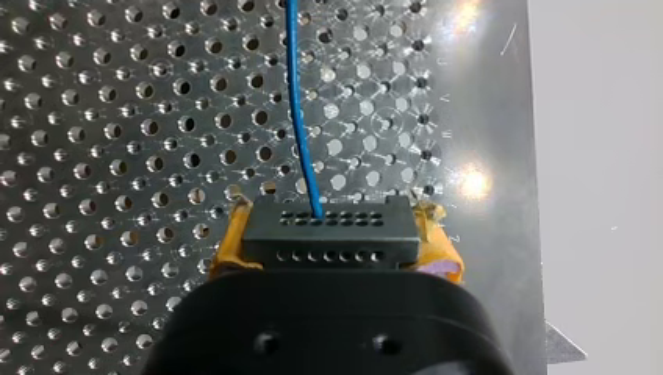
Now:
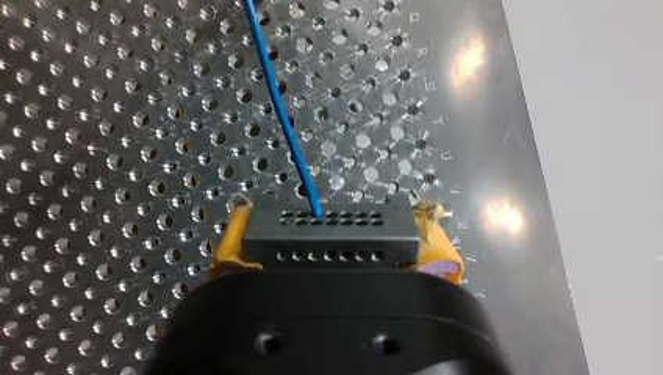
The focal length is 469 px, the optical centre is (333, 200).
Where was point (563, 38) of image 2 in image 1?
out of view
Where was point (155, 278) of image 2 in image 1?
[129, 148]
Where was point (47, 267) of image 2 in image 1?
[16, 122]
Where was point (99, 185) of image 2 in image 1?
[77, 41]
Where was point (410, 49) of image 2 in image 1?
out of view
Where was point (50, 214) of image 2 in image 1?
[23, 66]
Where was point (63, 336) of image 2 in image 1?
[28, 195]
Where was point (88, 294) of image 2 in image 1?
[57, 155]
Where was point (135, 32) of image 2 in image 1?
out of view
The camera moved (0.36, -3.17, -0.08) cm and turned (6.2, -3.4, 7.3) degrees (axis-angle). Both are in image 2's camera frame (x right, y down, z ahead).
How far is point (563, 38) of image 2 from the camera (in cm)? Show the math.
Match in image 1: out of view, so can't triangulate
Depth by eye ≈ 27.9 cm
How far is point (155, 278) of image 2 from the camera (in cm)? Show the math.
Match in image 1: (129, 148)
Lens distortion: small
Corrected for the turn = (129, 148) rotated by (-6.2, 3.4, -7.3) degrees = (160, 223)
Parallax in y = 223 - 278 = -55 px
Pixels from centre = 223 - 200 = 23 px
Depth = (focal length * move down - pixels from centre * move ahead) / parallax = (469 * (-3.17) - 23 * (-0.08)) / (-55) = (-1486.73 - (-1.84)) / (-55) = -1484.89 / (-55) = 27.0 cm
